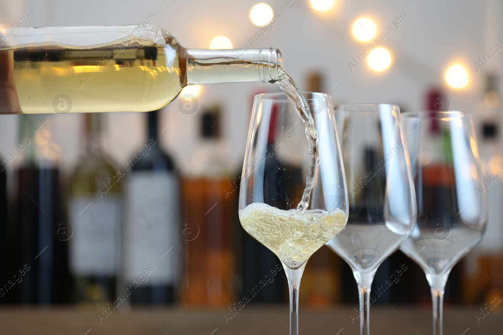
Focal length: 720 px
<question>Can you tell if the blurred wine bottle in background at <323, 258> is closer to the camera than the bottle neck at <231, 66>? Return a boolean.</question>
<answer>False</answer>
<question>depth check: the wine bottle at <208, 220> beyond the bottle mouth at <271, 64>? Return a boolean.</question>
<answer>True</answer>
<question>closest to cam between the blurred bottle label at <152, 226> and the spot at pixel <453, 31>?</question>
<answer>The blurred bottle label at <152, 226>, I think.</answer>
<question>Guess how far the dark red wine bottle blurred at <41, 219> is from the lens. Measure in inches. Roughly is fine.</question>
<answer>About 36 in from the camera.</answer>
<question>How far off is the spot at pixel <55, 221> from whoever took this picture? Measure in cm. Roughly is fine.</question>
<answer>The camera is 93 cm from the spot at pixel <55, 221>.</answer>
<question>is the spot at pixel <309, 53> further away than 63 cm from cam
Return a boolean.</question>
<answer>True</answer>
